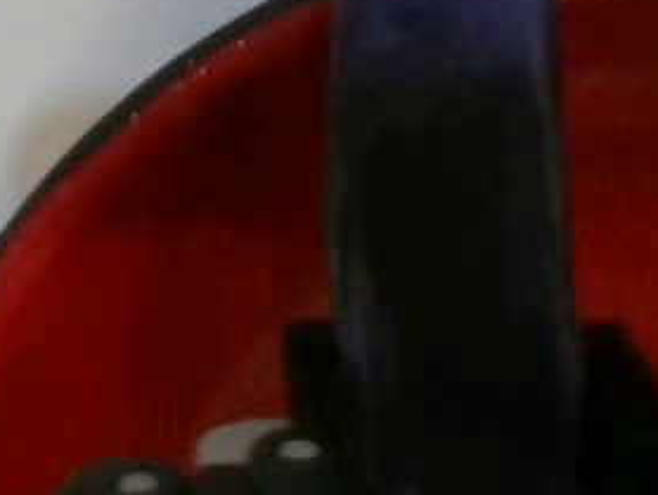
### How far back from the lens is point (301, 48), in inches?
8.8 in

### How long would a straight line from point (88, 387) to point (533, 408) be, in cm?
9.5 cm

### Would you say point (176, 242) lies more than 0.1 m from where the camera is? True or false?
true

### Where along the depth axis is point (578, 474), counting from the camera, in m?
0.165 m

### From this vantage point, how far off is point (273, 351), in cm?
24.6 cm

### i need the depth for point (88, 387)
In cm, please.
23.9 cm

